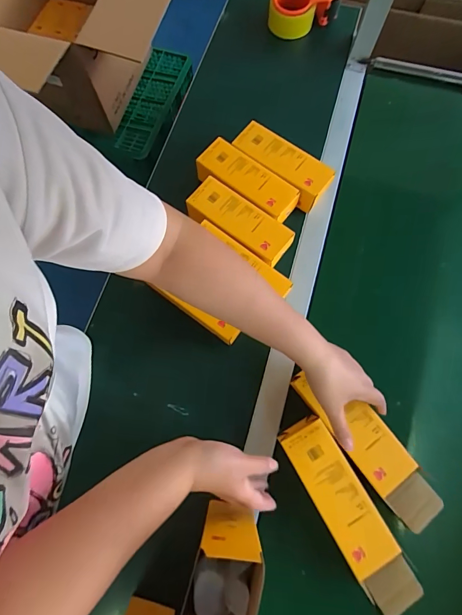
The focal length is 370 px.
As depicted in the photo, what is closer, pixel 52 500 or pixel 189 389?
pixel 52 500

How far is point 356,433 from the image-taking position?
0.513 meters

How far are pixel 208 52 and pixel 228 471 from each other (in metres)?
0.841

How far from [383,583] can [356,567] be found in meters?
0.092

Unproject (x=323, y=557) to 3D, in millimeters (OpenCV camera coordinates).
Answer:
(121, 330, 528)

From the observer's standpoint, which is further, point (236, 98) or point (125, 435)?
point (236, 98)

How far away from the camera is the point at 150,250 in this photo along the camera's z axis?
0.332 m

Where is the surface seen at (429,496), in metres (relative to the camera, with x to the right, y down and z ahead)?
(0.271, 0.256, 0.543)

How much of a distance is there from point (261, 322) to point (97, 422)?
32.0 centimetres

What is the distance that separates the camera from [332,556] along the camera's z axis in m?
0.524

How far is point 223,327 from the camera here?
540 millimetres

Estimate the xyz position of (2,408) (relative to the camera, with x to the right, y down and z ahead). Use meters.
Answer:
(-0.132, 0.057, 0.211)

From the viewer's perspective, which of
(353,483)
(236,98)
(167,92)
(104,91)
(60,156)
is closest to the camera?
(60,156)

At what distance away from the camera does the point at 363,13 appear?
723 mm

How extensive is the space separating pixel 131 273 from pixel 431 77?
753mm

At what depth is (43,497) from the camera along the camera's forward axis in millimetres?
394

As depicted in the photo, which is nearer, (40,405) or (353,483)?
(40,405)

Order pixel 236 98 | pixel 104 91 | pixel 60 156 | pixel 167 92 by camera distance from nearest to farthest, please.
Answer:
pixel 60 156
pixel 236 98
pixel 104 91
pixel 167 92

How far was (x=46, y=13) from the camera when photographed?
107.9 cm

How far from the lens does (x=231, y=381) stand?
22.45 inches

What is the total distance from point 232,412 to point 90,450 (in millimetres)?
214

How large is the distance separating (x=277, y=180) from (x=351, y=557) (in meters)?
0.533

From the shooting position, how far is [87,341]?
0.580 meters
